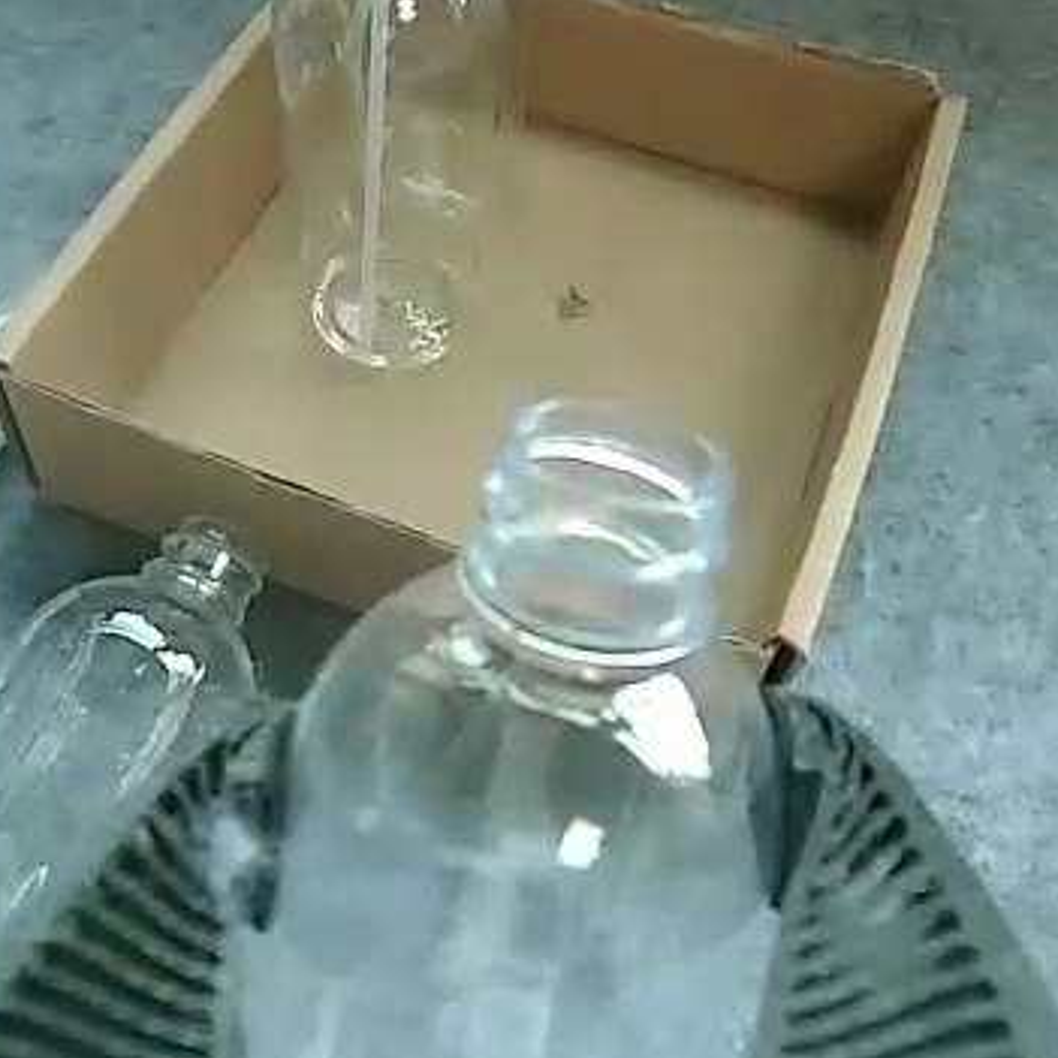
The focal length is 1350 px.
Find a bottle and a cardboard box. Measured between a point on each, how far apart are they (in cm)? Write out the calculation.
Bottle: pixel (390, 10), depth ≈ 23.0 cm
Cardboard box: pixel (730, 188), depth ≈ 33.7 cm
Gap in the image plane ≈ 7.0 cm
Depth gap = 33.7 - 23.0 = 10.7 cm
Distance = √(gap in the image plane² + depth gap²) = √(7.0² + 10.7²) = 12.8 cm
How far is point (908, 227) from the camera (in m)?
0.277
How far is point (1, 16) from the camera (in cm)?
35.6
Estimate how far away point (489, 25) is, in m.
0.243
